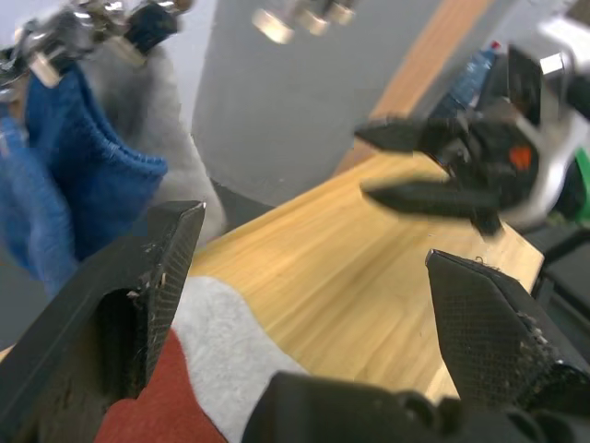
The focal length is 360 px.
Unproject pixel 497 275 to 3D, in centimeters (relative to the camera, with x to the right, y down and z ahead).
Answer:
(4.4, 1.2, 7.9)

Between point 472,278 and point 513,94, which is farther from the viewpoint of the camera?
point 513,94

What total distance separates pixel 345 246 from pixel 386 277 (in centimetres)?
5.4

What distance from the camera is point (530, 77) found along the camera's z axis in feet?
0.566

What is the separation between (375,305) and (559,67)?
0.786ft

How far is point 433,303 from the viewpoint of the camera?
9.8cm

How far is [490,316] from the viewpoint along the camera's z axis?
0.073 metres

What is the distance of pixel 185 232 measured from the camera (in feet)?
0.259

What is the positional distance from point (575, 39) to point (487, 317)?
163 millimetres

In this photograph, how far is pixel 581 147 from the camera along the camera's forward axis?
183 mm

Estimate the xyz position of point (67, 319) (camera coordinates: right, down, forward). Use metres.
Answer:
(-0.035, 0.015, 0.055)

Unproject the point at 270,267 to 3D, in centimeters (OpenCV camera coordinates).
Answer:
(-2.4, 4.4, 35.0)

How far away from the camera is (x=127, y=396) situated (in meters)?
0.068

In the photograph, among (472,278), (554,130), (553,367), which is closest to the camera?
(553,367)

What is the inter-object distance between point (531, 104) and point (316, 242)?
24.2 centimetres

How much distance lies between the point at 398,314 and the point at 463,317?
274 mm

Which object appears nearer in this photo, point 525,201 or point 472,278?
point 472,278

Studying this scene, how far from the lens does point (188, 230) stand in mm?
82

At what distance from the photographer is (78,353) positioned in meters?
0.054

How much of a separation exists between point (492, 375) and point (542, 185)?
0.156 m

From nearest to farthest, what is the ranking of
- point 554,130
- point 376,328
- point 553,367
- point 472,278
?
point 553,367 → point 472,278 → point 554,130 → point 376,328

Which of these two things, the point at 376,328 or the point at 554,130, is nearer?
the point at 554,130

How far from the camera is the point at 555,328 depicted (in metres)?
0.065
